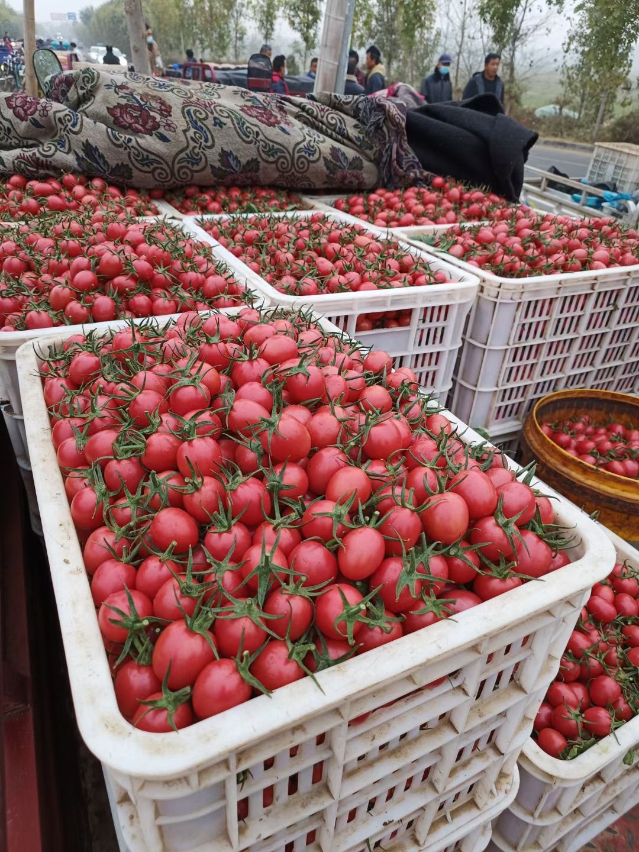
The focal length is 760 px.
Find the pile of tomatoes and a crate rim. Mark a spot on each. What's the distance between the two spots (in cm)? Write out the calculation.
Pile of tomatoes: at (272, 507), depth ≈ 63.5 cm
Crate rim: at (289, 698), depth ≈ 52.0 cm
Difference in the image plane ≈ 11.9 cm
Depth difference = 63.5 - 52.0 = 11.5 cm
Straight-line distance = √(difference in the image plane² + depth difference²) = √(11.9² + 11.5²) = 16.5 cm
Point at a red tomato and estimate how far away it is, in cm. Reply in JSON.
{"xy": [219, 688], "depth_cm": 52.4}
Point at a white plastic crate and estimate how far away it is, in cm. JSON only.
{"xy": [400, 344], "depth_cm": 113.3}
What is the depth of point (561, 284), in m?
1.235
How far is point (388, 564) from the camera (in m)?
0.592
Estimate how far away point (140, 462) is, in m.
0.661
